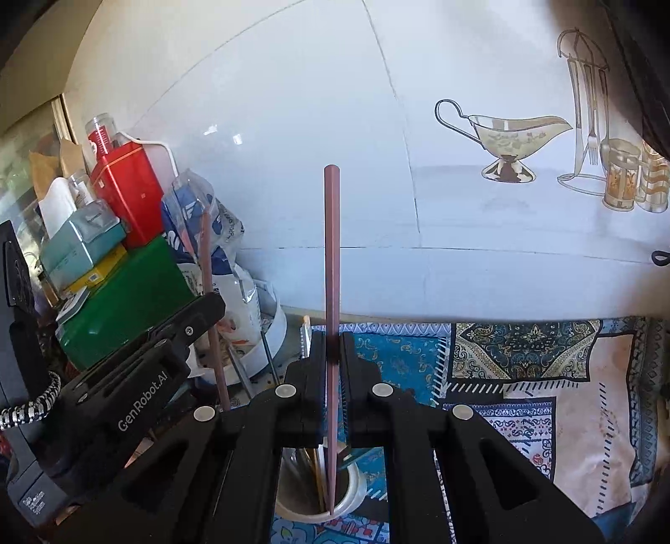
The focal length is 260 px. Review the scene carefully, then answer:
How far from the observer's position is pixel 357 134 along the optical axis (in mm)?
221

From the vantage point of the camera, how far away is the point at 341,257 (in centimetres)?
33.5

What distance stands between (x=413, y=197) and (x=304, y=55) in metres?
0.182

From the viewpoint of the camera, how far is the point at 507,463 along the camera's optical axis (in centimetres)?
4.2

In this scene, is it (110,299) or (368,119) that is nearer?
(368,119)

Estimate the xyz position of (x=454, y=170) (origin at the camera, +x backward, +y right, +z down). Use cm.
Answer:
(-20.5, 11.8, -9.9)

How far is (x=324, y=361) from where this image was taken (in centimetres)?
9.8

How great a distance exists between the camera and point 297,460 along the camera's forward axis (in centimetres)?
20.9

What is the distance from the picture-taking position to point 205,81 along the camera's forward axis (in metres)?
0.224

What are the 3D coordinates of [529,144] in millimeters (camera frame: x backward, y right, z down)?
(-153, 178, -116)

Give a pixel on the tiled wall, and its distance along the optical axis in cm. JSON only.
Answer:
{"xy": [292, 167], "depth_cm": 27.3}

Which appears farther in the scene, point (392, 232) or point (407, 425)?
point (392, 232)

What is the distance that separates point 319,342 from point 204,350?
349 millimetres

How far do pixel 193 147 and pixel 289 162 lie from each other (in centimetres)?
16.2

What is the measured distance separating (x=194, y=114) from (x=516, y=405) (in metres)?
0.576

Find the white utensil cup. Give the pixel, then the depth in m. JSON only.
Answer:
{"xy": [351, 495], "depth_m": 0.164}

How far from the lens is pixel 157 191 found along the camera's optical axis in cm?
38.1

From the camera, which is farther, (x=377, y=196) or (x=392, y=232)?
(x=392, y=232)

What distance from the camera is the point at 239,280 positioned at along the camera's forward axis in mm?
296
